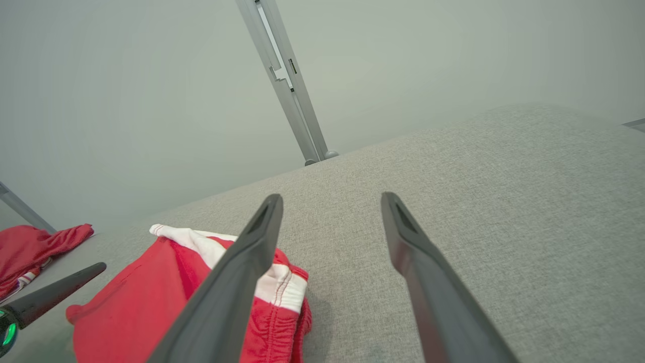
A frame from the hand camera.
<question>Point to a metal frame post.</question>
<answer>column 287, row 85</answer>
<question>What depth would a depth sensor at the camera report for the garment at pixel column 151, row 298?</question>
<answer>0.242 m</answer>
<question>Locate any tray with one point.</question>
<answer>not found</answer>
